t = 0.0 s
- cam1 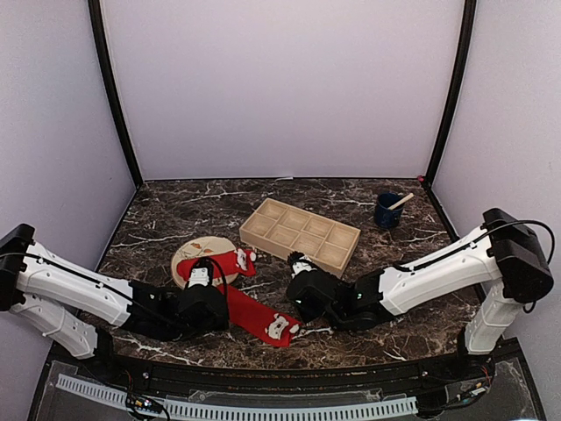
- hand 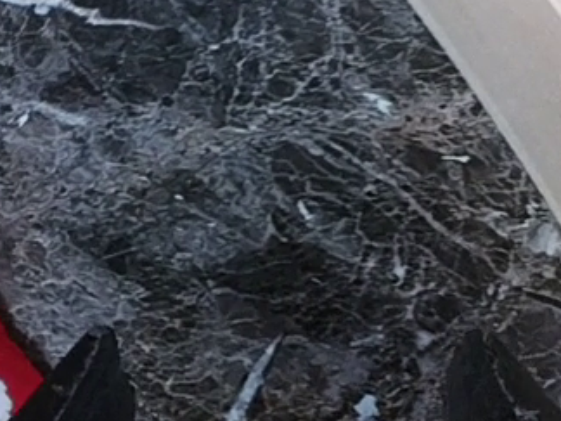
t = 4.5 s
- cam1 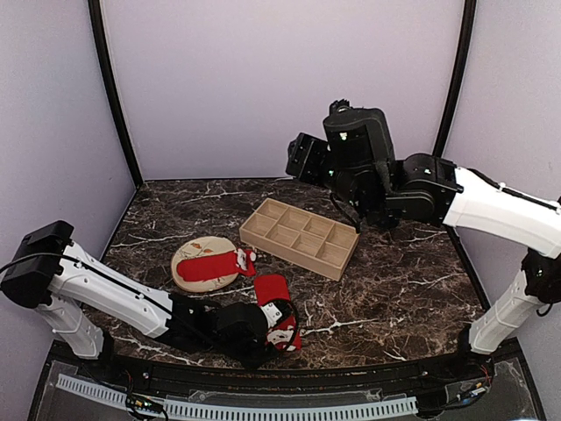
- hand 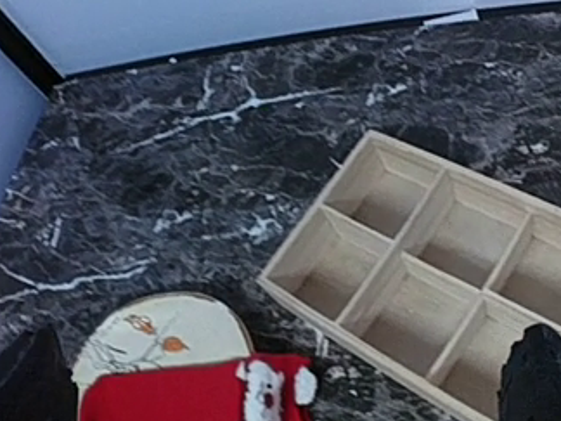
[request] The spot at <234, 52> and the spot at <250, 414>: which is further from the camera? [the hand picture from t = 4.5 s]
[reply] The spot at <234, 52>.
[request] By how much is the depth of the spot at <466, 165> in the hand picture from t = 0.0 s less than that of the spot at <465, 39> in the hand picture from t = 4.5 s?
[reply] 0.399 m.
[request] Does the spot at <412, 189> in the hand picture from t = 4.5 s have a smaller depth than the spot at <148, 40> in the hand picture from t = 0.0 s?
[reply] No.
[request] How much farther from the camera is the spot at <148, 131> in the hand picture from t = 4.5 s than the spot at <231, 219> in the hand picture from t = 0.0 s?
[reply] 0.529 m.
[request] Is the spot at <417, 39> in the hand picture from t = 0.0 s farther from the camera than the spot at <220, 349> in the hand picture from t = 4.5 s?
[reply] No.
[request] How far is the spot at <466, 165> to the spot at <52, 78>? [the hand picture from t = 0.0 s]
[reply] 0.126 m.
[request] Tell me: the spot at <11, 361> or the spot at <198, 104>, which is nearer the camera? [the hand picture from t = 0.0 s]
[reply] The spot at <11, 361>.
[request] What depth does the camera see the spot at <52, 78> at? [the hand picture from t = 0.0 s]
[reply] 0.161 m.
